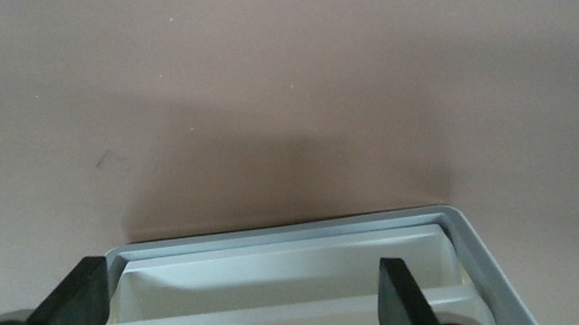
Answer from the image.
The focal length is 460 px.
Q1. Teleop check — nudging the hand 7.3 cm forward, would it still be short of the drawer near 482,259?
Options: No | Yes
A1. Yes

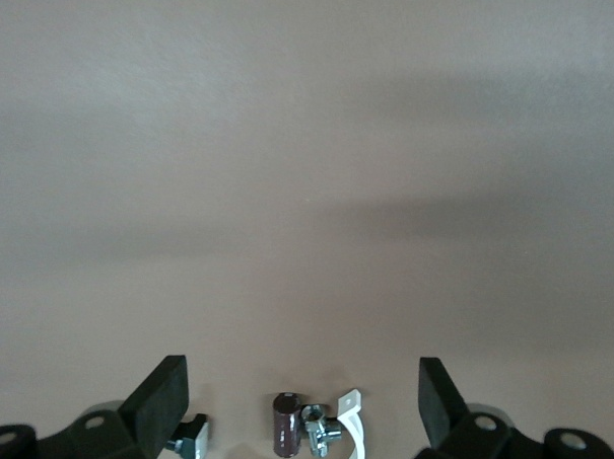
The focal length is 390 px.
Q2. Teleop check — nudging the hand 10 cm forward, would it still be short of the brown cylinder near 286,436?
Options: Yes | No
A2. Yes

